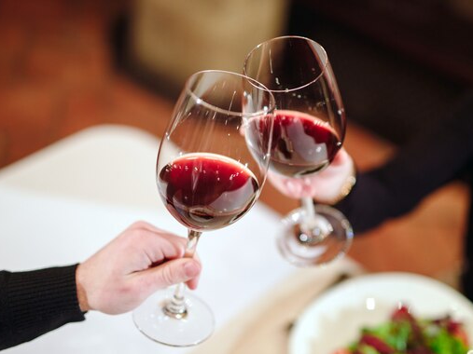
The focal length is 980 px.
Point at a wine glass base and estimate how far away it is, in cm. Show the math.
Pixel: (173, 324)
Edges: (133, 315), (214, 326)
Apparent span = √((214 − 133)² + (326 − 315)²) = 82 px
Physical span ≈ 7.2 cm
Distance from the camera = focal length × physical span / apparent span = 980 × 7.2 / 82 = 86.0 cm
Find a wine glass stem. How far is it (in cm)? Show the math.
Pixel: (180, 288)
Edges: (173, 317), (194, 231)
Apparent span = √((194 − 173)² + (317 − 231)²) = 89 px
Physical span ≈ 7.8 cm
Distance from the camera = focal length × physical span / apparent span = 980 × 7.8 / 89 = 85.9 cm
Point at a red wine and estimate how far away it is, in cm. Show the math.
Pixel: (207, 190)
Edges: (158, 185), (257, 194)
Apparent span = √((257 − 158)² + (194 − 185)²) = 99 px
Physical span ≈ 7.8 cm
Distance from the camera = focal length × physical span / apparent span = 980 × 7.8 / 99 = 77.2 cm
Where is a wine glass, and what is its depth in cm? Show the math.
Pixel: (208, 183)
Edges: (167, 344), (234, 74)
Apparent span = √((234 − 167)² + (344 − 74)²) = 278 px
Physical span ≈ 22.0 cm
Distance from the camera = focal length × physical span / apparent span = 980 × 22.0 / 278 = 77.6 cm
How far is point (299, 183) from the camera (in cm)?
95.1
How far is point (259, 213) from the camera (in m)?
1.103
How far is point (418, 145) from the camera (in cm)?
122.6
